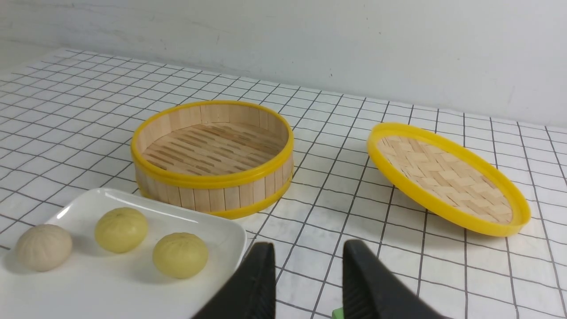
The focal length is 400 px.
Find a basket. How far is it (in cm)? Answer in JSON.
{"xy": [211, 147], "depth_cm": 60.7}
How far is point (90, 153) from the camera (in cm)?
63.9
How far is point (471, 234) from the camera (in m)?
0.497
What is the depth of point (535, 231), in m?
0.502
